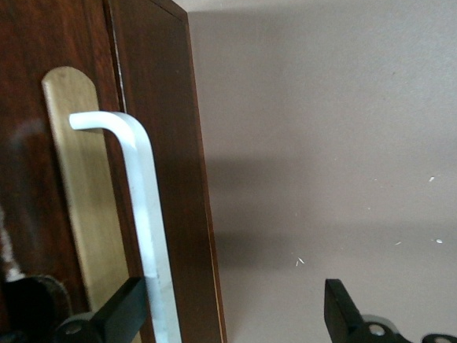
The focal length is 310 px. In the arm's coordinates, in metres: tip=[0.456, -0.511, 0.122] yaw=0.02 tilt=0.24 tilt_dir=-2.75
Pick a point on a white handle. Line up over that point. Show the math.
White handle: at (131, 135)
Spot straight below the gripper: (274, 222)
Offset right in the picture ≈ -0.034 m
Offset up in the picture ≈ 0.087 m
Picture right, in the arm's axes = (cos(yaw), sin(yaw)) = (cos(0.02), sin(0.02)) = (1.000, 0.020)
Picture up, in the arm's axes = (-sin(yaw), cos(yaw)) = (-0.020, 1.000)
Move = offset right · picture right + offset up · picture up = -0.034 · (1.000, 0.020) + 0.087 · (-0.020, 1.000) = (-0.036, 0.086) m
Target = tip + move = (0.456, -0.511) + (-0.036, 0.086) = (0.420, -0.425) m
Length of the move = √((-0.036)² + 0.086²) = 0.093 m
Lined up already (within 0.02 m)? 0.093 ≥ 0.02, so no
